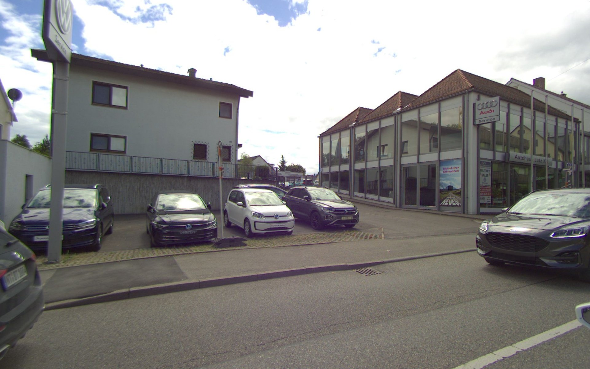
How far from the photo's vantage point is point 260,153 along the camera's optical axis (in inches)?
3123

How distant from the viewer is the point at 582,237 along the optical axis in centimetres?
516

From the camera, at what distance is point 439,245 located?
7.96m

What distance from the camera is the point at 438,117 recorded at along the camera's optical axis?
1801 centimetres

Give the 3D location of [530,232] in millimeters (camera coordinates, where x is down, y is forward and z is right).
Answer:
(822, 5617, 4337)

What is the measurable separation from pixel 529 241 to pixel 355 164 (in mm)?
19744

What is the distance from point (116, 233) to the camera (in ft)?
30.8

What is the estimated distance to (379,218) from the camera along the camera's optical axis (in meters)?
13.4

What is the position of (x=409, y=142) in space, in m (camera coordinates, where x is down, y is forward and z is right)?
(-4.55, 32.27, 11.95)

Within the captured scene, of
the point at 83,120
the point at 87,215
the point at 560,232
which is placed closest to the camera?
the point at 560,232

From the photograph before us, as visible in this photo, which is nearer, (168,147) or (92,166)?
(92,166)

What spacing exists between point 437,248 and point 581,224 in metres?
2.99

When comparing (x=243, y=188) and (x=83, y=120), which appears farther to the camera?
(x=83, y=120)

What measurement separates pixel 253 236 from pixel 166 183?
10.7 metres

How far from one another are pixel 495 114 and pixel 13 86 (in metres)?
35.6

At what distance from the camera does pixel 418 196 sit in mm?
19209

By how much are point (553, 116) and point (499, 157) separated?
7404 millimetres

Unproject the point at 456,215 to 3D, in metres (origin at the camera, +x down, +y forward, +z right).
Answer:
(1.33, 14.72, 7.76)

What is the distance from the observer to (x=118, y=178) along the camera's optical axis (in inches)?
632

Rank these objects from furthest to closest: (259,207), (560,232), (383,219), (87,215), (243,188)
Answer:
(383,219), (243,188), (259,207), (87,215), (560,232)

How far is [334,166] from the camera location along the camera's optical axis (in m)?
27.4

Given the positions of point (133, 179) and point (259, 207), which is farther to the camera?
point (133, 179)

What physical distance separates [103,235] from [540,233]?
10865 millimetres
